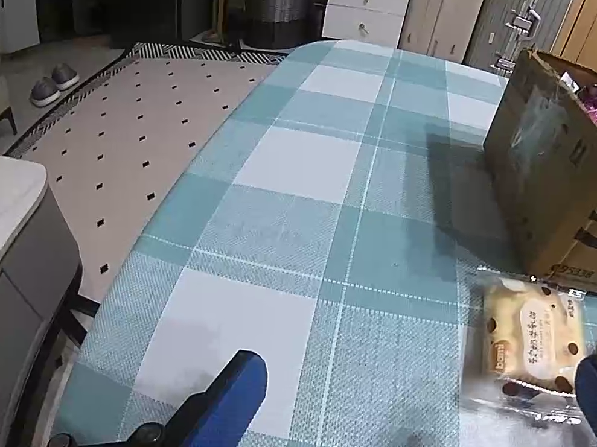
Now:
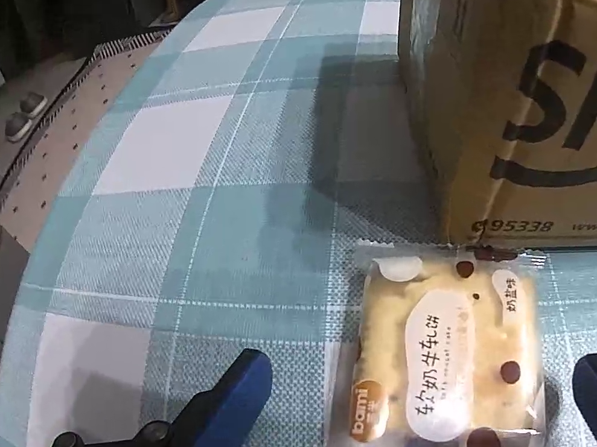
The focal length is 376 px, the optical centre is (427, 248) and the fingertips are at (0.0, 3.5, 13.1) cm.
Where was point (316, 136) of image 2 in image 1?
[434, 193]
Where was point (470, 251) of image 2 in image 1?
[545, 283]
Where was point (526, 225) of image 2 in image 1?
[579, 271]
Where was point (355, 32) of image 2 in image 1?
[447, 119]
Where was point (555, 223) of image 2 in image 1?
[594, 273]
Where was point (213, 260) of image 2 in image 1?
[369, 260]
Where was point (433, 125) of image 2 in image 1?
[534, 207]
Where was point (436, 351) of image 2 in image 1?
[536, 331]
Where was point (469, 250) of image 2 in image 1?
[544, 282]
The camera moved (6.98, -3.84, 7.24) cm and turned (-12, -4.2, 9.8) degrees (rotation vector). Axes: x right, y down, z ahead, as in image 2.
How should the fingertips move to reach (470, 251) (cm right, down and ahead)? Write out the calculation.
Match in image 1: (545, 283)
Lens distortion: small
Corrected for the turn = (545, 283) rotated by (12, 4.2, -9.8) degrees = (575, 180)
Disparity in x = 575 - 470 = 105 px
Pixels from centre = 575 - 427 = 148 px
Depth = (focal length * move right - pixels from centre * move ahead) / disparity = (376 * 6.98 - 148 * 7.24) / 105 = (2624.48 - 1071.52) / 105 = 1552.96 / 105 = 14.8 cm
Right of the camera = (x - centre x) * depth / focal length = (470 - 427) * 14.8 / 376 = 1.7 cm
Down from the camera = (y - centre y) * depth / focal length = (251 - 248) * 14.8 / 376 = 0.1 cm
Offset = (right, down, depth) - fingertips = (1.7, 0.1, 14.8) - (0.0, 3.5, 13.1) = (1.7, -3.4, 1.7) cm
Is that point where the fingertips would close? no
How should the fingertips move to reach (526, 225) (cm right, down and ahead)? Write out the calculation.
Match in image 1: (579, 271)
Lens distortion: too large to triangulate
Depth by eye ≈ 13.7 cm
Right of the camera = (x - centre x) * depth / focal length = (526 - 427) * 13.7 / 376 = 3.6 cm
Down from the camera = (y - centre y) * depth / focal length = (225 - 248) * 13.7 / 376 = -0.8 cm
Offset = (right, down, depth) - fingertips = (3.6, -0.8, 13.7) - (0.0, 3.5, 13.1) = (3.6, -4.3, 0.6) cm
Is that point where the fingertips would close? no
